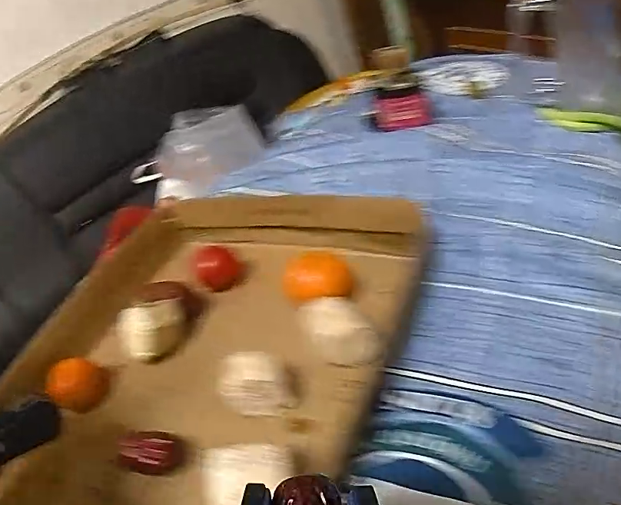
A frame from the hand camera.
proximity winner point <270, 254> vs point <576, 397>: point <576, 397>
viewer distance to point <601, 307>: 0.23 m
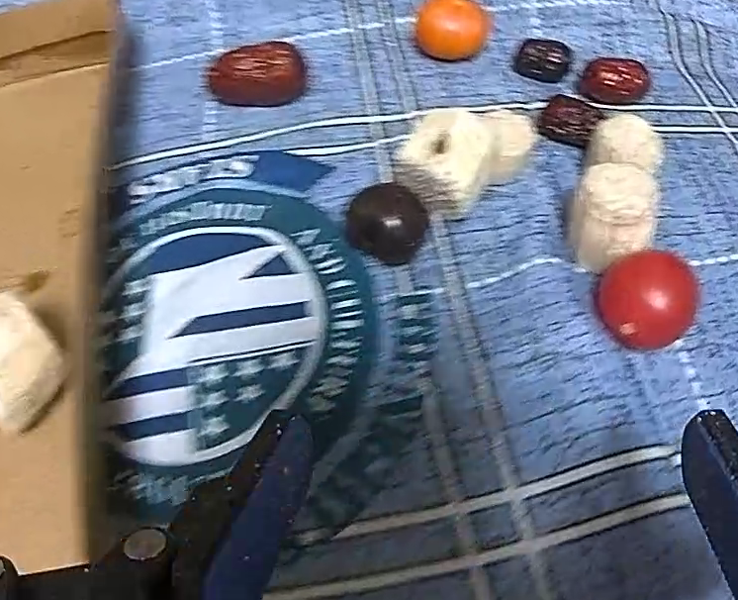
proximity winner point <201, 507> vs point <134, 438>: point <201, 507>
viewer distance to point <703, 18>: 0.28 m
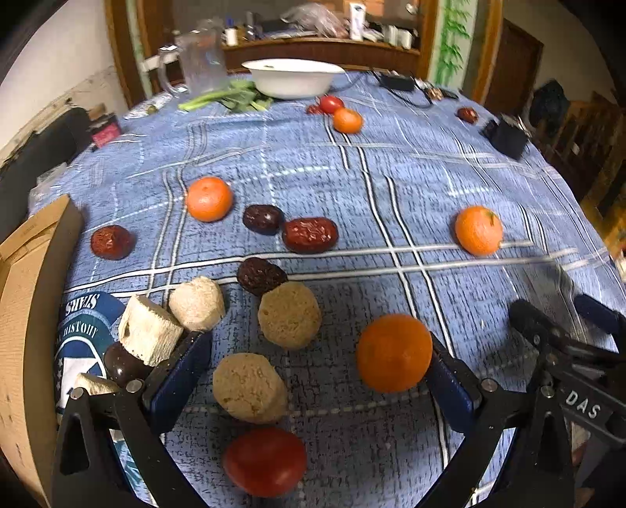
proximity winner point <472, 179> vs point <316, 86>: point <472, 179>
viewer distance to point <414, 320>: 0.09 m
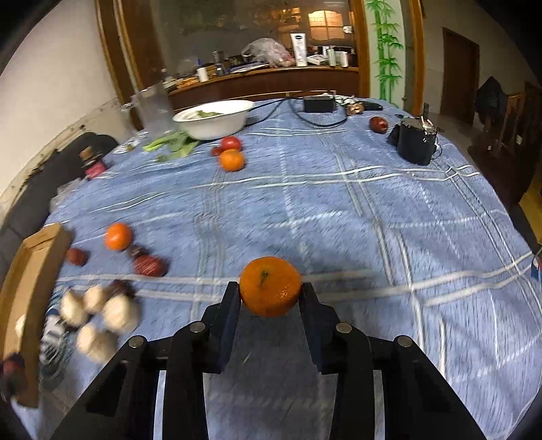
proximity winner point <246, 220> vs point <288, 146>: point <246, 220>
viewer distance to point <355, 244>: 0.15 m
